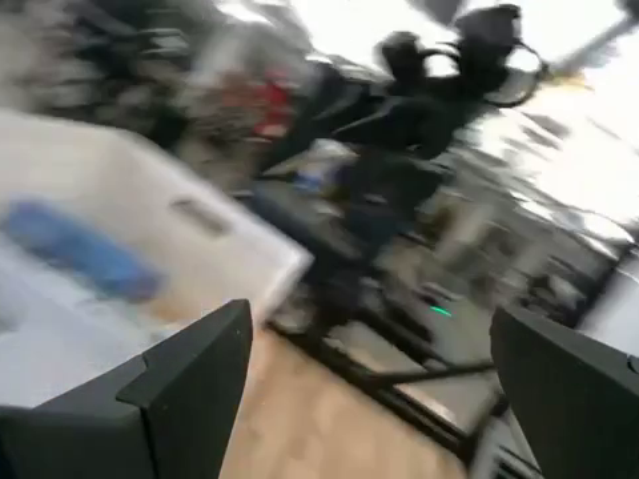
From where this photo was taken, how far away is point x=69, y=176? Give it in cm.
47.6 centimeters

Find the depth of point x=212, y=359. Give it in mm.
80 millimeters

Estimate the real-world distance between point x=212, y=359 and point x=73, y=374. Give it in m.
0.215 meters

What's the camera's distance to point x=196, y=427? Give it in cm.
7.4 centimeters

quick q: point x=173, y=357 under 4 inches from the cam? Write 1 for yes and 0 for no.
1

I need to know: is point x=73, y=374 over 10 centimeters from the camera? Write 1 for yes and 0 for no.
1

